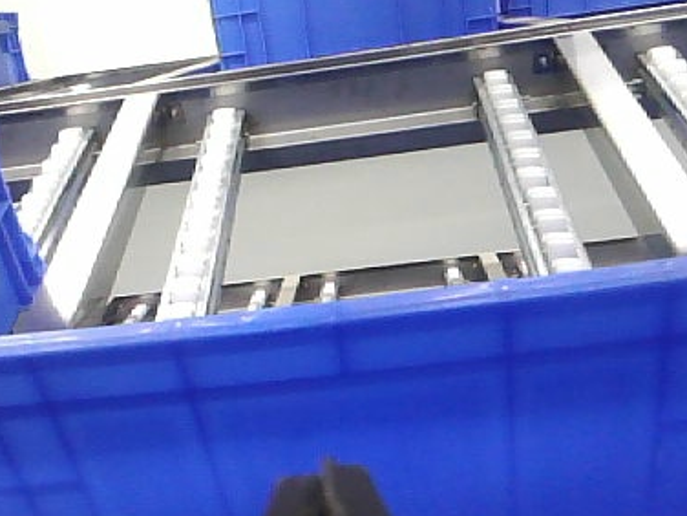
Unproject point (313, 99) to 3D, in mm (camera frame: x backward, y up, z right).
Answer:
(-1040, 181, -35)

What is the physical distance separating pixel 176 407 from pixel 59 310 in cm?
31.6

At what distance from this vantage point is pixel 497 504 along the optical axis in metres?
0.435

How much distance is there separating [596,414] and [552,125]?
633 millimetres

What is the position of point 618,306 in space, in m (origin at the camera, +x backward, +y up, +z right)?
(-0.374, -0.020, 0.112)

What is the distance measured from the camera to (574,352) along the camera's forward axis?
0.385 meters

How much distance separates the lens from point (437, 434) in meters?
0.409

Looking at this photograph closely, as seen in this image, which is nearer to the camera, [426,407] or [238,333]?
[238,333]

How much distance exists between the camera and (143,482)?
0.423 m

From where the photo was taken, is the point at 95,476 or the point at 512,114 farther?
the point at 512,114

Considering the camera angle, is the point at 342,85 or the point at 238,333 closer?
the point at 238,333

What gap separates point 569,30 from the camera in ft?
3.385

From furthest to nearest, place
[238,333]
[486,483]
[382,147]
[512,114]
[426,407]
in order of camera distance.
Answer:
1. [382,147]
2. [512,114]
3. [486,483]
4. [426,407]
5. [238,333]

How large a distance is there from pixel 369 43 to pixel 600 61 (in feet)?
1.703

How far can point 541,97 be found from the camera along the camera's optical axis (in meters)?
1.024

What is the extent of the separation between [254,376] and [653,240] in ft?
1.371

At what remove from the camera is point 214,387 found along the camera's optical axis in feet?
1.280

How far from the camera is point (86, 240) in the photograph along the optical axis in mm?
762

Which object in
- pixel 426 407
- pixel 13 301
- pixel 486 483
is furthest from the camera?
pixel 13 301

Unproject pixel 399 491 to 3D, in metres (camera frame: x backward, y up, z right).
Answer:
(-0.428, -0.112, 0.027)

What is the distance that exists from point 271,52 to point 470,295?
108.0 centimetres

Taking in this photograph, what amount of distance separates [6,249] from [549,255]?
0.405 m

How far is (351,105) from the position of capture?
41.14 inches
